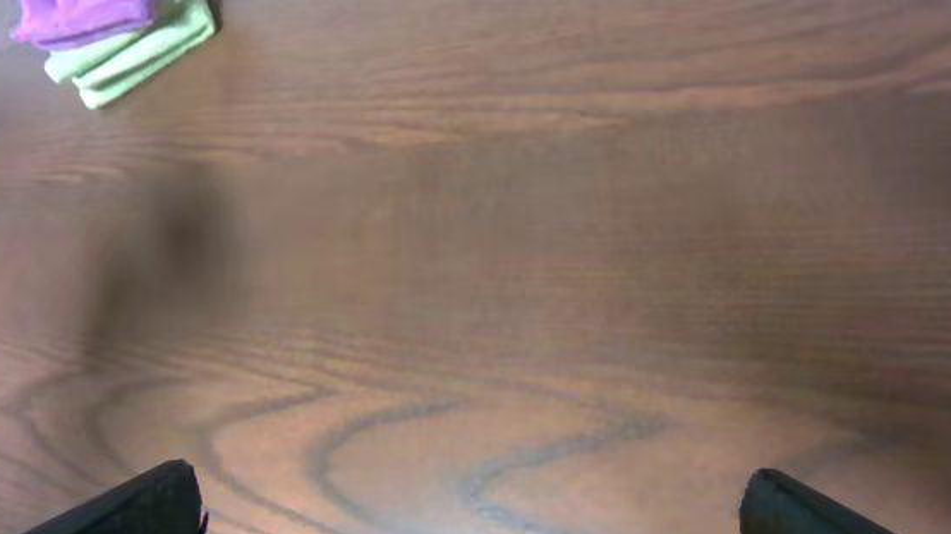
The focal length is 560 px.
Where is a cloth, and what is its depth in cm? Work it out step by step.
Location: (64, 24)
Endpoints: (19, 24), (148, 24)
Size in pixels = 148 - 19 = 129 px
Actual size ≈ 12.3 cm
Distance = focal length × actual size / size in pixels = 560 × 12.3 / 129 = 53.4 cm
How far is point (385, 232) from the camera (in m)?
0.374
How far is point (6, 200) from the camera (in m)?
0.574
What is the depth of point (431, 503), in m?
0.294
